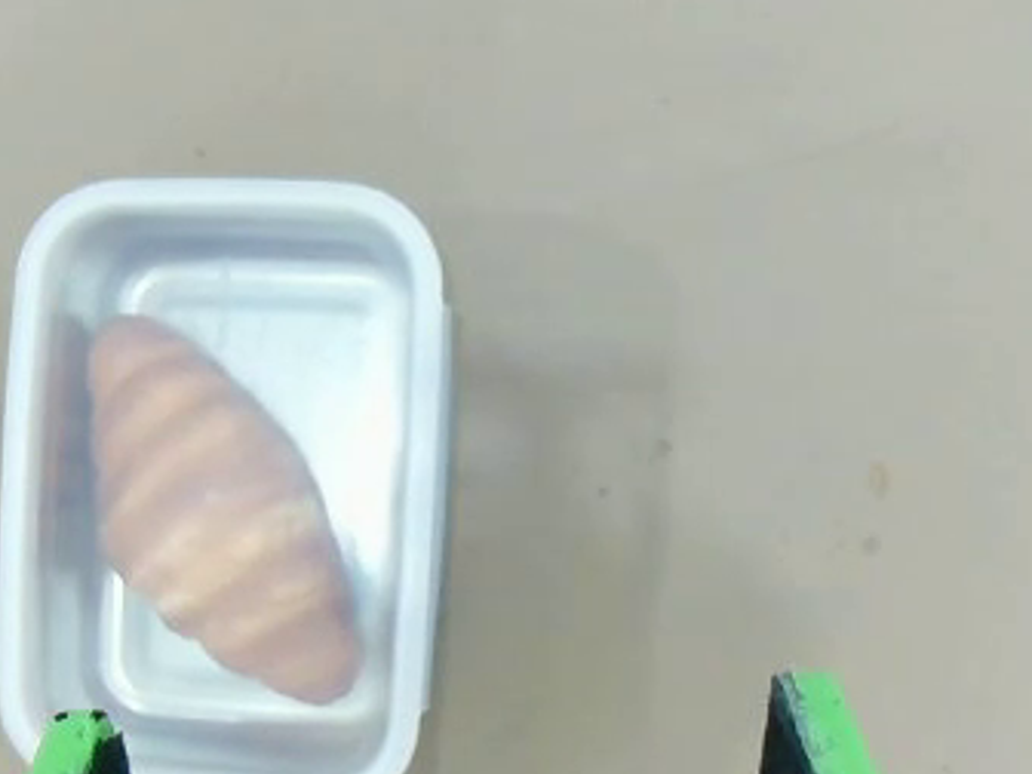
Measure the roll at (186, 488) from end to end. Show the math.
Physical size ≈ 13.2 cm
Edge pixels: (90, 382), (354, 673)
Size in the image = √((354 - 90)² + (673 - 382)²) = 393 px
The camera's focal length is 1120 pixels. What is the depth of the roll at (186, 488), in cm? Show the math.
Depth = focal length × physical size / size in the image = 1120 × 13.2 / 393 = 37.6 cm
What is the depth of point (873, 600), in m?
0.38
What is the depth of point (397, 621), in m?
0.37
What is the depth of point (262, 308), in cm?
38.5
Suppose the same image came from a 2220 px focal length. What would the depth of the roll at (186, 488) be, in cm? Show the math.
Depth = focal length × physical size / size in the image = 2220 × 13.2 / 393 = 74.6 cm
